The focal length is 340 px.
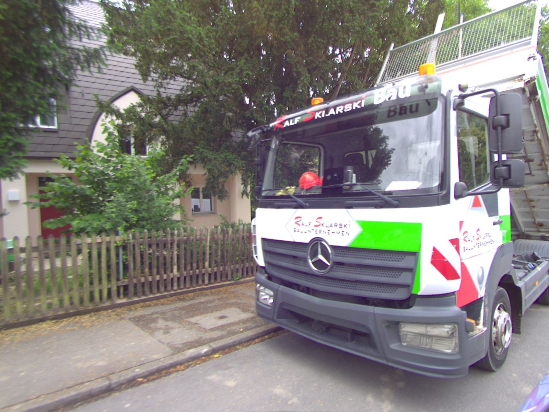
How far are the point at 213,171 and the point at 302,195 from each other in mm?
3908

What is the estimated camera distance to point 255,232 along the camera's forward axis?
153 inches

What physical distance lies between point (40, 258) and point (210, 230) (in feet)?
7.68

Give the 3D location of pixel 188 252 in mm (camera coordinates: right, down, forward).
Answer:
(-1468, 770, 5921)

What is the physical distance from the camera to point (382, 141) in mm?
4190

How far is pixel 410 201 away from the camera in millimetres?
2507

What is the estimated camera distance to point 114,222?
4923mm

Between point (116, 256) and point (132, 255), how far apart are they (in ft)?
0.98

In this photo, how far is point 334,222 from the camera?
2915 millimetres

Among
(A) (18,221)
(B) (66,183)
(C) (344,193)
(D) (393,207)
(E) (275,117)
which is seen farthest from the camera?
(A) (18,221)

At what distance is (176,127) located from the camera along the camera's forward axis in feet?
25.2

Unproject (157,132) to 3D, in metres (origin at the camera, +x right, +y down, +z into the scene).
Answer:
(-2.59, -1.58, 7.69)

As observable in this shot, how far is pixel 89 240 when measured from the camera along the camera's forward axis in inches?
183

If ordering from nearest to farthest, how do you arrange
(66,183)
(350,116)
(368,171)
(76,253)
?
(350,116) < (368,171) < (76,253) < (66,183)

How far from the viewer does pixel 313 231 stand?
10.2 feet

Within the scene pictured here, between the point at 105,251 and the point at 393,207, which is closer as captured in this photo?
the point at 393,207

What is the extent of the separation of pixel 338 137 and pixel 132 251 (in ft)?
10.9

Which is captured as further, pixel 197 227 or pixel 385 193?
pixel 197 227

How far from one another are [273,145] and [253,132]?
47 cm

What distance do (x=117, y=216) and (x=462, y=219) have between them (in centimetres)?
447

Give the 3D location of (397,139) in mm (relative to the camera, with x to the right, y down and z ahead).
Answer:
(1491, -774, 4067)

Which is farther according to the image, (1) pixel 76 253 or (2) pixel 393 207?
(1) pixel 76 253

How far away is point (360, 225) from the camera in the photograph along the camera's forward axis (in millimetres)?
2766
